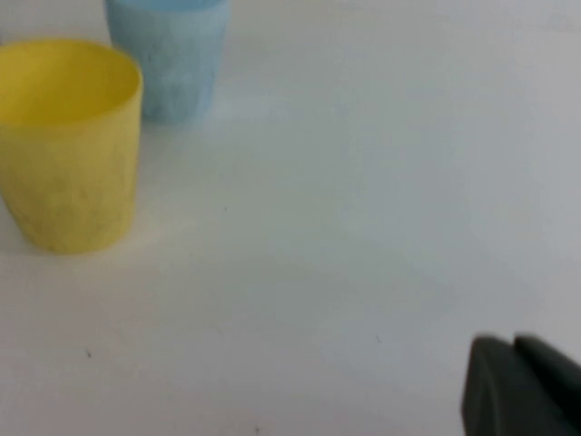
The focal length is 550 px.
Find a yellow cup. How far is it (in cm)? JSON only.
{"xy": [68, 145], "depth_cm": 22.9}
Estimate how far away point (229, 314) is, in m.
0.278
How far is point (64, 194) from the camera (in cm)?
25.0
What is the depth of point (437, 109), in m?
0.449
